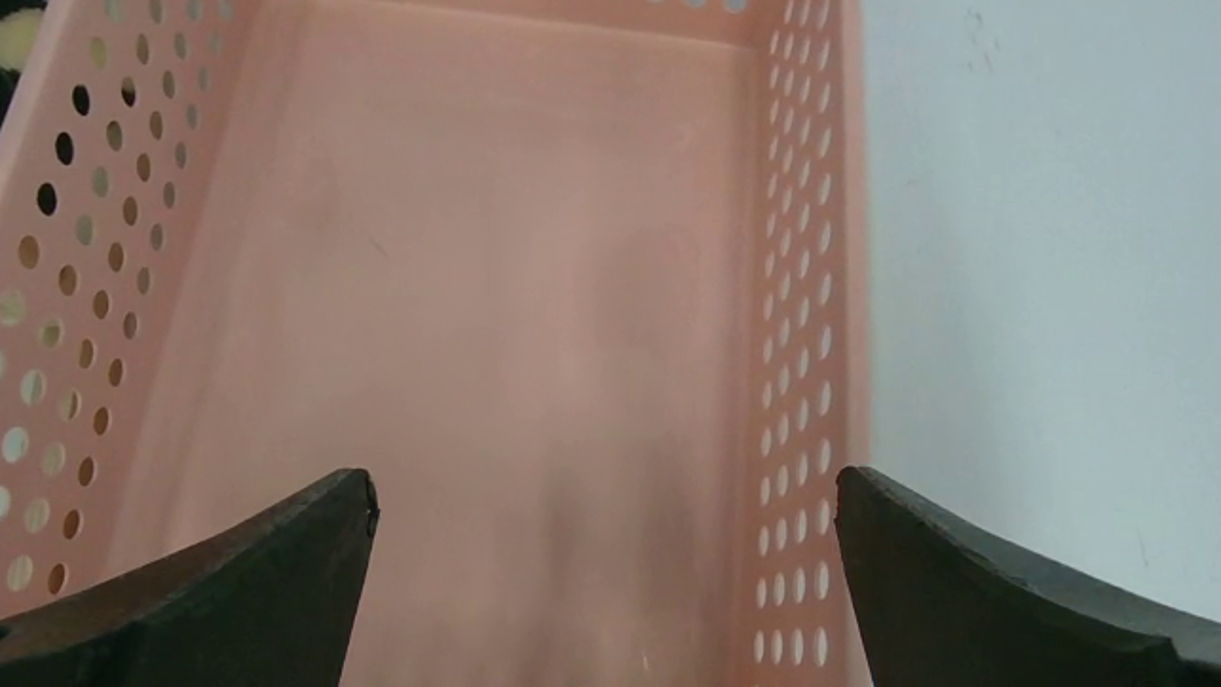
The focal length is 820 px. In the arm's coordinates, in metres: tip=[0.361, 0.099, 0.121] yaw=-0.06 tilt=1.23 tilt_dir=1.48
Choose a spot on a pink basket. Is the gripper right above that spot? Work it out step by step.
Pink basket: at (420, 217)
Where the gripper would land: (575, 564)
Gap right in the image: about -0.056 m
Gap up in the image: about 0.118 m
Image right, in the arm's axes = (cos(yaw), sin(yaw)) = (cos(-0.06), sin(-0.06)) = (0.998, -0.060)
Image up, in the arm's axes = (-sin(yaw), cos(yaw)) = (0.060, 0.998)
Move = gap right * image right + gap up * image up = -0.056 * (0.998, -0.060) + 0.118 * (0.060, 0.998) = (-0.049, 0.121) m
Goal = tip + move = (0.361, 0.099) + (-0.049, 0.121) = (0.312, 0.220) m
Length of the move = sqrt((-0.049)^2 + 0.121^2) = 0.131 m
Lined up (within 0.02 m)? 0.131 >= 0.02, so no
